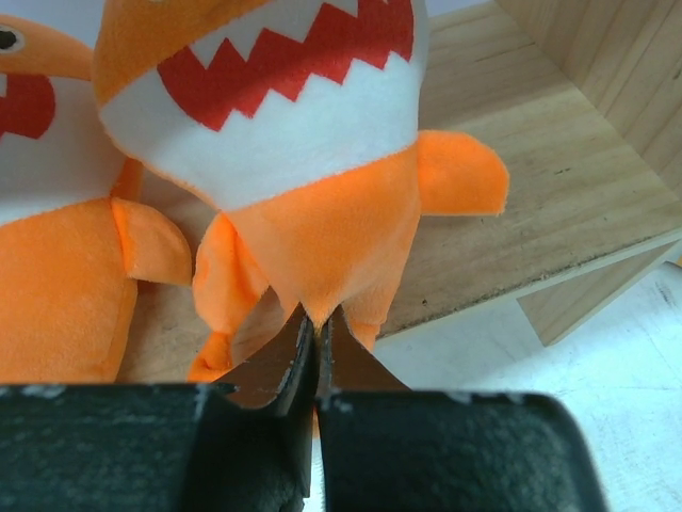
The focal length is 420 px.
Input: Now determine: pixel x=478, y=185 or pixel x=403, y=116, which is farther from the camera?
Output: Pixel x=478, y=185.
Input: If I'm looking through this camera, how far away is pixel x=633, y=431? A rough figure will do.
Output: Around 346mm.
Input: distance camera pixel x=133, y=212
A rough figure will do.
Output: Around 175mm.
